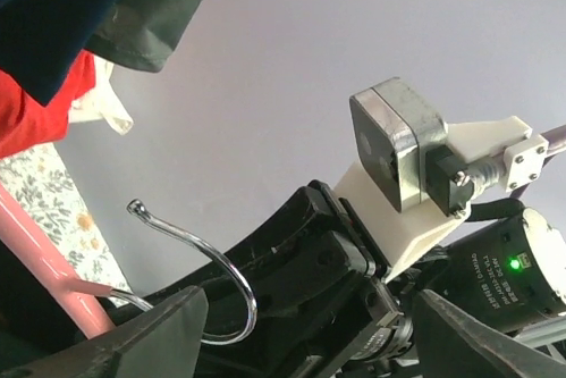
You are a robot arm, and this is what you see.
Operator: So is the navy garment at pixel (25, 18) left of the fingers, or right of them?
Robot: Left
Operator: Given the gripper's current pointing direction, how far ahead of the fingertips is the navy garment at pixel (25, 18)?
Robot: 0.264 m
